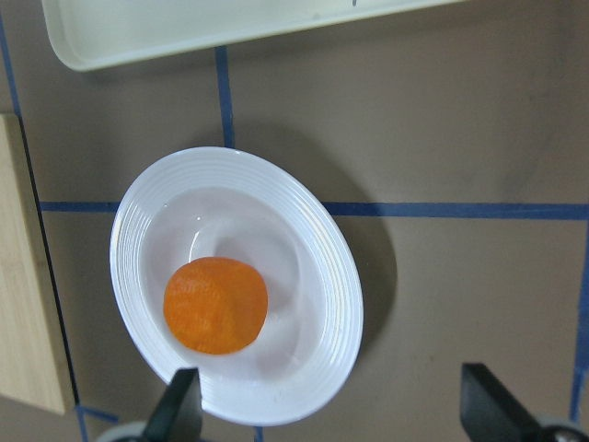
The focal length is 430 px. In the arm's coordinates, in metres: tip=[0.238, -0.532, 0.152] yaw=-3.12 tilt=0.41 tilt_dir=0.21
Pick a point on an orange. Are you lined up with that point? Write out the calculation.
Orange: at (215, 299)
Spot straight below the gripper: (402, 262)
Gap right in the image ≈ -0.116 m
Gap up in the image ≈ -0.021 m
Image right, in the arm's axes = (cos(yaw), sin(yaw)) = (cos(-3.12), sin(-3.12)) = (-1.000, -0.022)
Image up, in the arm's axes = (-sin(yaw), cos(yaw)) = (0.022, -1.000)
Move = gap right * image right + gap up * image up = -0.116 * (-1.000, -0.022) + (-0.021) * (0.022, -1.000) = (0.116, 0.024) m
Goal = tip + move = (0.238, -0.532) + (0.116, 0.024) = (0.354, -0.508) m
Length of the move = sqrt(0.116^2 + 0.024^2) = 0.118 m
Lined up (within 0.02 m)? 0.118 >= 0.02, so no
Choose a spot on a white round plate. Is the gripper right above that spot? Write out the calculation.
White round plate: at (205, 202)
Spot straight below the gripper: (402, 262)
Gap right in the image ≈ -0.149 m
Gap up in the image ≈ 0.040 m
Image right, in the arm's axes = (cos(yaw), sin(yaw)) = (cos(-3.12), sin(-3.12)) = (-1.000, -0.022)
Image up, in the arm's axes = (-sin(yaw), cos(yaw)) = (0.022, -1.000)
Move = gap right * image right + gap up * image up = -0.149 * (-1.000, -0.022) + 0.040 * (0.022, -1.000) = (0.150, -0.037) m
Goal = tip + move = (0.238, -0.532) + (0.150, -0.037) = (0.388, -0.569) m
Length of the move = sqrt(0.150^2 + (-0.037)^2) = 0.154 m
Lined up (within 0.02 m)? 0.154 >= 0.02, so no
